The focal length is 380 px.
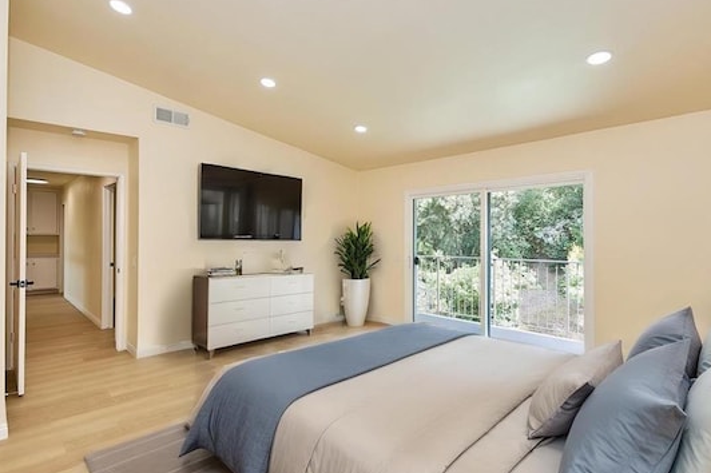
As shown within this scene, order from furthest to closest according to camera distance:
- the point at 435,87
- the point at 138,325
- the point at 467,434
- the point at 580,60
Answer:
the point at 138,325, the point at 435,87, the point at 580,60, the point at 467,434

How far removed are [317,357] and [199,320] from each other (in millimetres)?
2471

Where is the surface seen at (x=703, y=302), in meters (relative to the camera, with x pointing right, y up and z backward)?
(3.02, -0.57, -3.33)

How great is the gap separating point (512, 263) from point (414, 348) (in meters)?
2.61

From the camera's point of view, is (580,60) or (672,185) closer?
(580,60)

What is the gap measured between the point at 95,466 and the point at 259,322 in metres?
2.43

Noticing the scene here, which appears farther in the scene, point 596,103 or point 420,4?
point 596,103

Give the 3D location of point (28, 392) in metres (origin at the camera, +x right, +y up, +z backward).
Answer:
(-2.73, -1.30, -3.13)

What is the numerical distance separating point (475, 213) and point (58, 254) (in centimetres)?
925

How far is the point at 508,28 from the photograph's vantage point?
97.9 inches

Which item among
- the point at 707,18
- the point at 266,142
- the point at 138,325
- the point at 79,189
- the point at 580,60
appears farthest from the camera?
the point at 79,189

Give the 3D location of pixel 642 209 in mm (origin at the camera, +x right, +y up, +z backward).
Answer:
(2700, 260, -3600)

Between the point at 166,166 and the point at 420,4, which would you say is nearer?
the point at 420,4

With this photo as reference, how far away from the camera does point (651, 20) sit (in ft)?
7.56

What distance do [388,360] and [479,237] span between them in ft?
9.70

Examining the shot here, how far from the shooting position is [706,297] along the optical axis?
3.31m

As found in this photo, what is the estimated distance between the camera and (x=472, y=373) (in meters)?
2.09

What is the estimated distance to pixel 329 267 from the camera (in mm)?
5852

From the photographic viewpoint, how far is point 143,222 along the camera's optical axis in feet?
13.4

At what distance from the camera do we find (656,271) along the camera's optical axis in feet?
11.6

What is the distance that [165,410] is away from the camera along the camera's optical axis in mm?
2865

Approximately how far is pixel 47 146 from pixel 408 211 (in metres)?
4.30

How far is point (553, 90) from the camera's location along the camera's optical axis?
125 inches
